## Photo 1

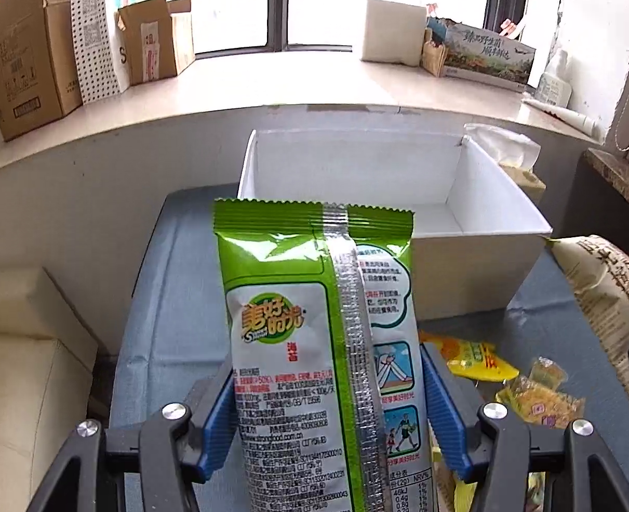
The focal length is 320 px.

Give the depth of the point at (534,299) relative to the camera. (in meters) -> 0.333
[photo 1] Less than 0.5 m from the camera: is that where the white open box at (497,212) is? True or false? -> True.
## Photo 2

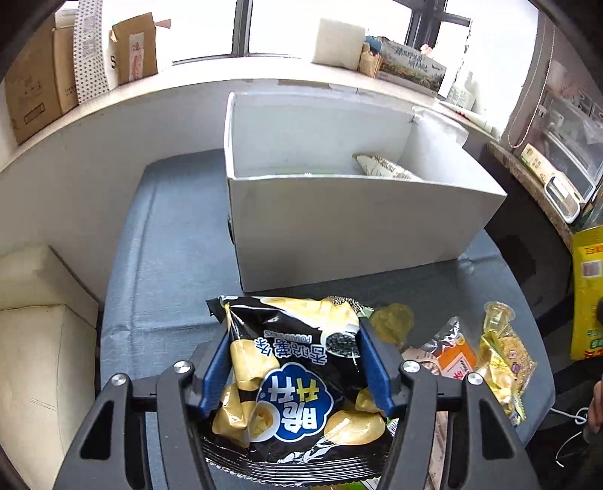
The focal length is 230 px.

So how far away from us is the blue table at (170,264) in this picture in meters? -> 0.212
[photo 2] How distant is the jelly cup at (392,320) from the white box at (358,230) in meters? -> 0.081
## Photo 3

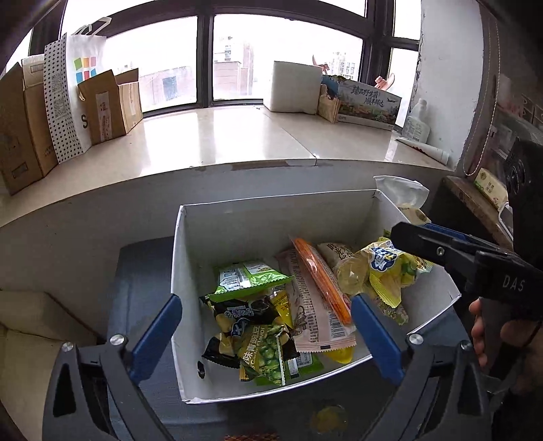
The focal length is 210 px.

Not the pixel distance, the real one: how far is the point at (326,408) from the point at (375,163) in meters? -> 0.426
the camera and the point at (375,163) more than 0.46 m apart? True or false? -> False.
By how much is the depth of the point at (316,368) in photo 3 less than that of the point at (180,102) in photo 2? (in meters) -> 0.056
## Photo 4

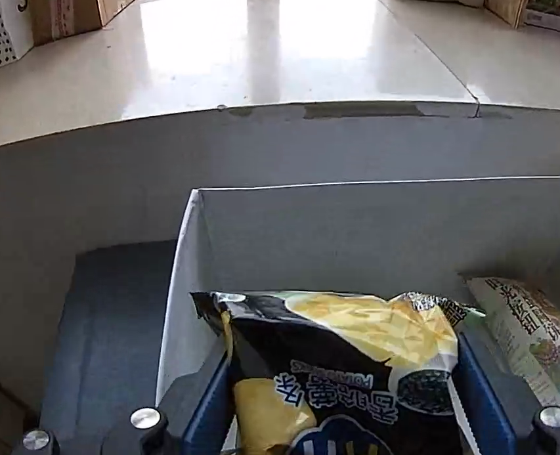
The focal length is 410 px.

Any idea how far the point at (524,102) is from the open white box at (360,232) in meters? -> 0.197
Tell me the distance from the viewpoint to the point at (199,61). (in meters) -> 0.365
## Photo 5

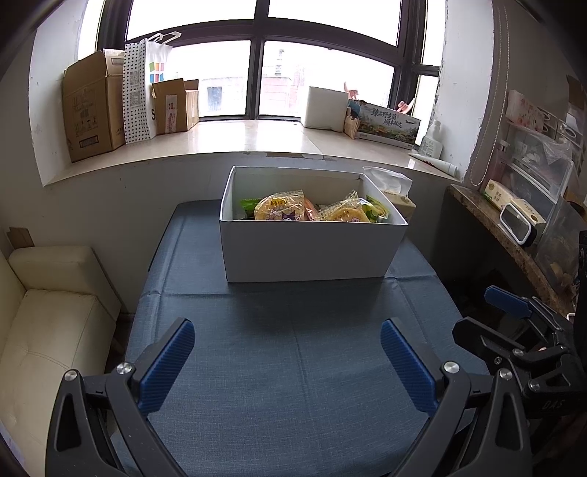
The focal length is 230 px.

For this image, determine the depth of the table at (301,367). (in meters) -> 0.266
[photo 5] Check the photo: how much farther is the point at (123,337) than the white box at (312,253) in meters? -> 0.417
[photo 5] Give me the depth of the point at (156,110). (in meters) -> 0.593
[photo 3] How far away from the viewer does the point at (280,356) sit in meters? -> 0.184
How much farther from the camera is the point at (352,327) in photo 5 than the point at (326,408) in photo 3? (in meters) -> 0.142
